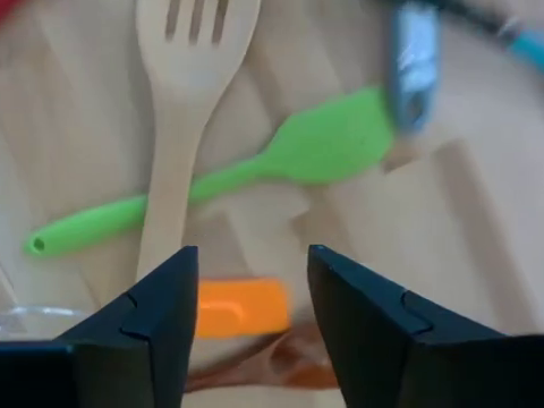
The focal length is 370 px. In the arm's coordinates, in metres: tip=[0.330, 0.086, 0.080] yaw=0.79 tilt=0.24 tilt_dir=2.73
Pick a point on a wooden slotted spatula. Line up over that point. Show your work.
Wooden slotted spatula: at (177, 102)
Going straight down, the gripper lands at: (260, 214)
Error right in the picture ~ -0.043 m
Error up in the picture ~ 0.057 m
Picture right, in the arm's axes = (cos(yaw), sin(yaw)) = (cos(0.79), sin(0.79)) = (0.704, 0.710)
Picture up, in the arm's axes = (-sin(yaw), cos(yaw)) = (-0.710, 0.704)
Move = error right * picture right + error up * picture up = -0.043 * (0.704, 0.710) + 0.057 * (-0.710, 0.704) = (-0.071, 0.010) m
Target = tip + move = (0.330, 0.086) + (-0.071, 0.010) = (0.259, 0.096) m
Distance to move = sqrt((-0.071)**2 + 0.010**2) = 0.072 m
Lined up before the move (within 0.02 m)? 0.072 >= 0.02, so no
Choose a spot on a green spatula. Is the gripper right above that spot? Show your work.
Green spatula: at (239, 170)
Going straight down, the gripper lands at: (260, 214)
Error right in the picture ~ -0.011 m
Error up in the picture ~ 0.023 m
Picture right, in the arm's axes = (cos(yaw), sin(yaw)) = (cos(0.79), sin(0.79)) = (0.704, 0.710)
Picture up, in the arm's axes = (-sin(yaw), cos(yaw)) = (-0.710, 0.704)
Move = error right * picture right + error up * picture up = -0.011 * (0.704, 0.710) + 0.023 * (-0.710, 0.704) = (-0.024, 0.008) m
Target = tip + move = (0.330, 0.086) + (-0.024, 0.008) = (0.306, 0.094) m
Distance to move = sqrt((-0.024)**2 + 0.008**2) = 0.025 m
Lined up (within 0.02 m)? 0.025 >= 0.02, so no
